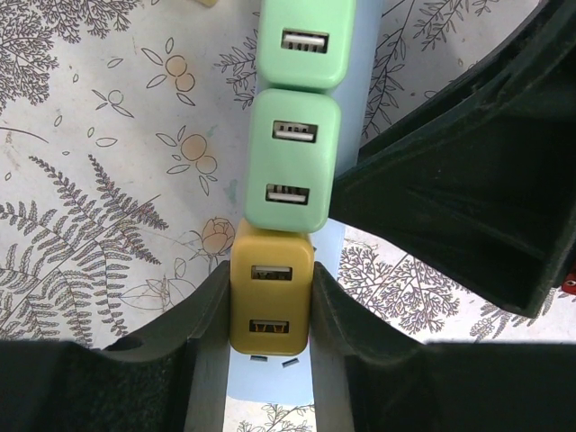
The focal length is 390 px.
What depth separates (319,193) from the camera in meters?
0.112

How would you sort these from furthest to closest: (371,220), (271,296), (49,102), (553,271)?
(49,102), (371,220), (271,296), (553,271)

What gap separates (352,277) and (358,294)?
0.033 ft

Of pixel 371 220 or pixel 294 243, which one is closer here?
pixel 294 243

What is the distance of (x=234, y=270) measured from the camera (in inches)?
4.63

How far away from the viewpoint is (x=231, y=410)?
21.0cm

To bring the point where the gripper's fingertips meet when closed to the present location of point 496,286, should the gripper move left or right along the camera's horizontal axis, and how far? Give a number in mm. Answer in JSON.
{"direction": "right", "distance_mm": 68}

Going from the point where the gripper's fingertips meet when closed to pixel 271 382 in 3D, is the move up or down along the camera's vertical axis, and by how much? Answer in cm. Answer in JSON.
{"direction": "down", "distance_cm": 5.6}

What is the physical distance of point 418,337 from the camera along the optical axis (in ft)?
0.670

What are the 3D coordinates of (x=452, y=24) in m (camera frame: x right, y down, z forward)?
(0.073, -0.085, 0.173)

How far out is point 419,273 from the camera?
197mm

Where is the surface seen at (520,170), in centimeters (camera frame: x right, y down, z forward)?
(6.1, -1.2, 10.2)

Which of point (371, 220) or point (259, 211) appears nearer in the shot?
point (259, 211)

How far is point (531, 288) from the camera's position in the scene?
4.27 inches

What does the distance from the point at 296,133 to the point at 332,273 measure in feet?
0.253

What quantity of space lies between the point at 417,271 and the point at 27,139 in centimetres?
19.9

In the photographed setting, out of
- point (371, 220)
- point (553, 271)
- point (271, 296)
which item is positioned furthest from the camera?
point (371, 220)

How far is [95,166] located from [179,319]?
4.87 inches

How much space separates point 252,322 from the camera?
0.397 ft

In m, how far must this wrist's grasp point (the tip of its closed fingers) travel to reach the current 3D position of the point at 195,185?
0.063

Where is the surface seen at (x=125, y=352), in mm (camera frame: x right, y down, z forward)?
(-27, 23, 64)

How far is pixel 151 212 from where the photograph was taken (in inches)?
7.33

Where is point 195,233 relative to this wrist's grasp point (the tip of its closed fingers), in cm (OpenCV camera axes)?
(-4.0, -1.2, 4.0)

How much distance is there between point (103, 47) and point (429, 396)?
7.43 inches

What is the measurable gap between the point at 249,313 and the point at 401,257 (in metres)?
0.102

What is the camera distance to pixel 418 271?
0.196 m

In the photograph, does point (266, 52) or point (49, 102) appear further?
point (49, 102)
